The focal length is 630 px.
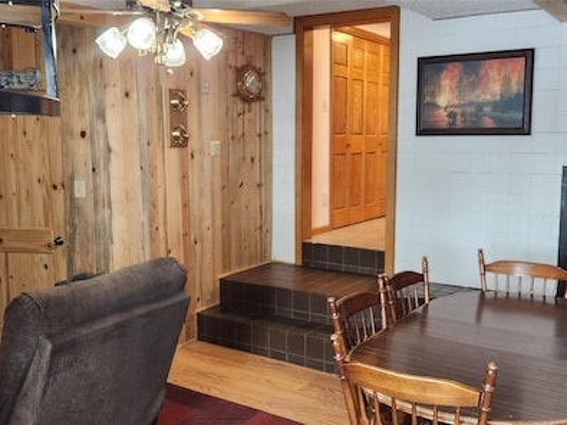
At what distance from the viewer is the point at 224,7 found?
12.4 feet

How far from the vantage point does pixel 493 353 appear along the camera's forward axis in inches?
87.4

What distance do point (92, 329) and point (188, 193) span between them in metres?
2.41

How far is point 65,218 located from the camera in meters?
4.23

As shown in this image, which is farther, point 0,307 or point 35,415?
point 0,307

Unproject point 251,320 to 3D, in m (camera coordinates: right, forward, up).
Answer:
(-0.22, 4.40, -0.76)

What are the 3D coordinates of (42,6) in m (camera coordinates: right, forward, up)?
(-0.34, 0.88, 0.29)

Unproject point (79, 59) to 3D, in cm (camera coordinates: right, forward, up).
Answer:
(-129, 398, 97)

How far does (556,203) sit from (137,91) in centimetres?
280

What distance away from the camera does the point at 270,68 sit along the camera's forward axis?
508 centimetres

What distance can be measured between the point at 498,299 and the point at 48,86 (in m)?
2.57

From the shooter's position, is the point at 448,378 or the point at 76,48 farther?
the point at 76,48

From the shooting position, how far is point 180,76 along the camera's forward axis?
4298 mm

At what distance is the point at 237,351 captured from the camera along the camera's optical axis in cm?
440

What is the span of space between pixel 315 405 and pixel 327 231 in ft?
7.56

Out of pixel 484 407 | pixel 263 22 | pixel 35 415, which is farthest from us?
pixel 263 22

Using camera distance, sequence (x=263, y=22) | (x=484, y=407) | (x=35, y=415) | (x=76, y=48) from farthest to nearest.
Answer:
(x=76, y=48), (x=263, y=22), (x=35, y=415), (x=484, y=407)

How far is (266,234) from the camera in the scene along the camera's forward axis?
208 inches

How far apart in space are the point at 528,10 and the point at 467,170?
109 centimetres

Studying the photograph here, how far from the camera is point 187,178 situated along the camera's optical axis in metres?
4.44

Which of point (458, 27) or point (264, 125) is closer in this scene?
point (458, 27)

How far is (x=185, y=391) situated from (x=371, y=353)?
181 cm

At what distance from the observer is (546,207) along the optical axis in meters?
4.09
